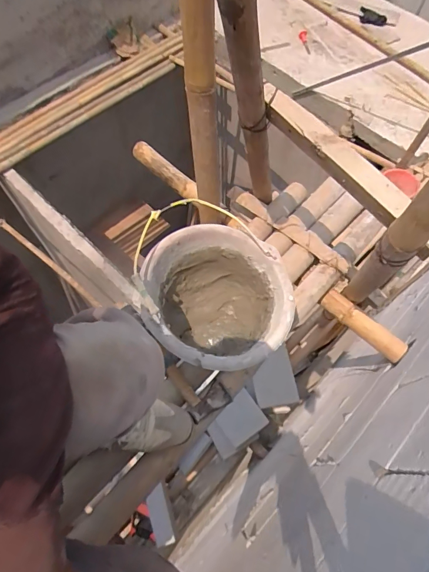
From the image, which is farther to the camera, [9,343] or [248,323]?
[248,323]

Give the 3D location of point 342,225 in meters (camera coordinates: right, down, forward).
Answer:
(0.348, -0.163, 1.039)

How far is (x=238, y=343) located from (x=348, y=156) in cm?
40.7

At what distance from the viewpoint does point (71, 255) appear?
2478mm

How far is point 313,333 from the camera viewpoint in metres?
2.000

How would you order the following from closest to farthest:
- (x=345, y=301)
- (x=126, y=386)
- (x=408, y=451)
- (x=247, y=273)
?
(x=126, y=386) < (x=408, y=451) < (x=247, y=273) < (x=345, y=301)

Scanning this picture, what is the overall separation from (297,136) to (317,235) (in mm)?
374

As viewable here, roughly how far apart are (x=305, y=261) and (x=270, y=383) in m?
0.971

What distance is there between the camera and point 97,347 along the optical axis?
0.371 metres

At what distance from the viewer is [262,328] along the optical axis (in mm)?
779

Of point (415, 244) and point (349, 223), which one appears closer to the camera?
point (415, 244)

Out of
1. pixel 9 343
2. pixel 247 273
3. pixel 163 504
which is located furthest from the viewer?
pixel 163 504

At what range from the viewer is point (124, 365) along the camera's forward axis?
370mm

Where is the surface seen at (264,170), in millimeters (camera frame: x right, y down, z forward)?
(116, -271, 900)

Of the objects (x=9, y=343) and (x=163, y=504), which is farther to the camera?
(x=163, y=504)

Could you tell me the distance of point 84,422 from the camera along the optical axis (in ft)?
1.174

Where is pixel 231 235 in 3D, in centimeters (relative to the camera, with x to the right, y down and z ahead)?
(3.5, -10.1, 77.6)

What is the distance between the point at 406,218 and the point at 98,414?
16.79 inches

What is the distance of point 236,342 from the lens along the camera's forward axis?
2.615 feet

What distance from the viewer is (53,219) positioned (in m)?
2.445

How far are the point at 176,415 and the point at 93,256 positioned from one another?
1816 millimetres

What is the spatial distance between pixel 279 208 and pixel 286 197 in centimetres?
5.4

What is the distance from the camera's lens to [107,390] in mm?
362
